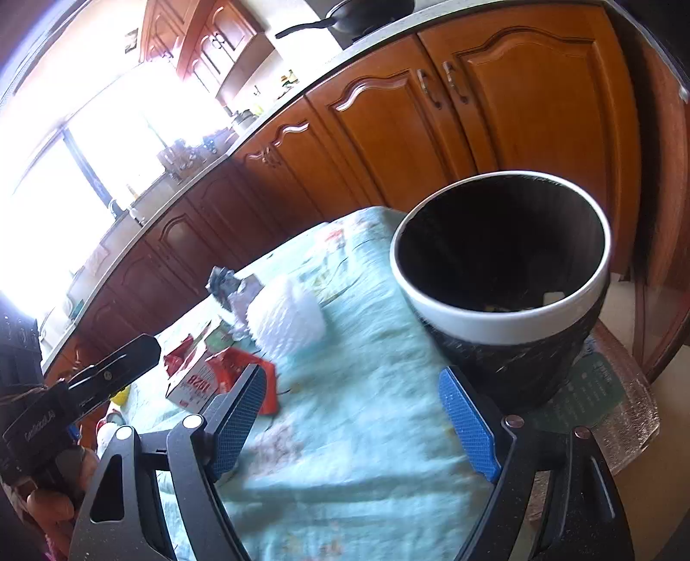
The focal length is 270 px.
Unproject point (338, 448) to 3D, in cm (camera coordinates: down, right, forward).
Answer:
(9.9, -0.9, 15.4)

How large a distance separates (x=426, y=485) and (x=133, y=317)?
5.438 feet

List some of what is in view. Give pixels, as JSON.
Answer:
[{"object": "glass mat", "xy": [629, 414]}]

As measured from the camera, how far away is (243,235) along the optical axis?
1.48 m

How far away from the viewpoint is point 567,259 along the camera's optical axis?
201 millimetres

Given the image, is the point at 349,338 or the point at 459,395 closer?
the point at 459,395

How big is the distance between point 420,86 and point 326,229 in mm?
440

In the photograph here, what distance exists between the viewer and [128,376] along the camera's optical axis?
120mm

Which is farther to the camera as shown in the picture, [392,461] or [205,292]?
[205,292]

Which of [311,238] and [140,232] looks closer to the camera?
[311,238]

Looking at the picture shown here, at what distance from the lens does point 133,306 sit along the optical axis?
3.732 ft

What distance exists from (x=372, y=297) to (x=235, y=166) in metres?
1.51

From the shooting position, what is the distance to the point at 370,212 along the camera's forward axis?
37.5 centimetres

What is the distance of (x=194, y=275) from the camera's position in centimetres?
134.7

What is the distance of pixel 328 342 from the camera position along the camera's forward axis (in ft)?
0.74

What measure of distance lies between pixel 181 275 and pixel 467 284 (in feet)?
4.95

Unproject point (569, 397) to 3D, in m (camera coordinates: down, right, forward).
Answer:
(0.129, 0.278, 0.236)

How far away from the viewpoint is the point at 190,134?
1438 millimetres
